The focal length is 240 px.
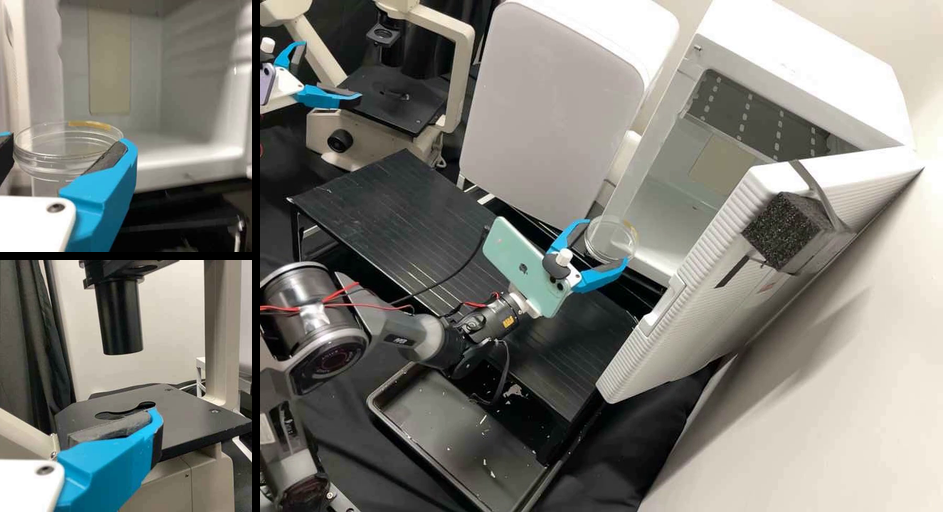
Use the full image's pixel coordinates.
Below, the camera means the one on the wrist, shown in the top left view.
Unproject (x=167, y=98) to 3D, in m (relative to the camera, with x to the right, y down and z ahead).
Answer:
(0.093, -0.061, 0.534)

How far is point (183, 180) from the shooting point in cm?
31.5

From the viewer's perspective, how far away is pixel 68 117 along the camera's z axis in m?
0.513

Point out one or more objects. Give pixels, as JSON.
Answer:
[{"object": "dish", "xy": [56, 164]}]

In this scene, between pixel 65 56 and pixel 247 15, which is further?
pixel 65 56

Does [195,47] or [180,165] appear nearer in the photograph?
[180,165]

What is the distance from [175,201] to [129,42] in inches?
13.92

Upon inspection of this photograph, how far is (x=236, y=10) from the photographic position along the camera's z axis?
0.349 metres

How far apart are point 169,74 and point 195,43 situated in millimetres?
92

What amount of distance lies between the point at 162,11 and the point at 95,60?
0.179 m

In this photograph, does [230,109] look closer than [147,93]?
Yes

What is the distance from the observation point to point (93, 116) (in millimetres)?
523

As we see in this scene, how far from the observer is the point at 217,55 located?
392mm

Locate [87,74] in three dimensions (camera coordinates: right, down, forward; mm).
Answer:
(-83, -110, 509)

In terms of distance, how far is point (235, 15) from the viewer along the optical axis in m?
0.352

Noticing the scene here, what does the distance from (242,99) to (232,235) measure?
0.614 ft

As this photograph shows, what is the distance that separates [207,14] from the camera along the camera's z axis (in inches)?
16.28

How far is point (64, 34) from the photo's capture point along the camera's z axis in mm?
492
